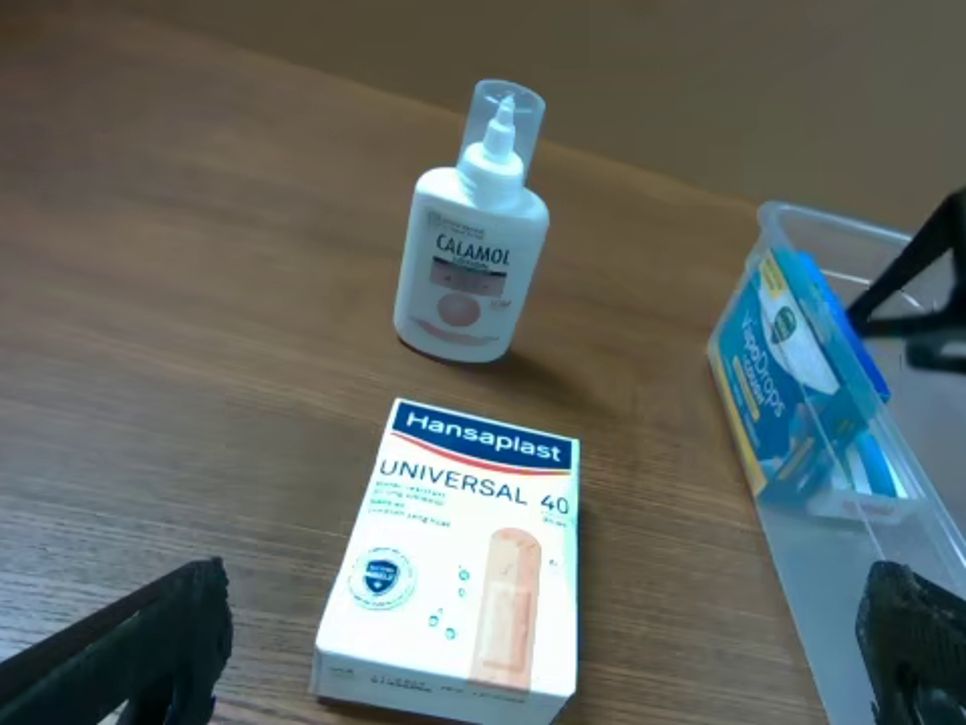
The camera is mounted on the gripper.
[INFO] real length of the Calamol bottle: 13.9 centimeters
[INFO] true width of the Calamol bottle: 6.2 centimeters
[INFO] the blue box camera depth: 31.9 centimeters
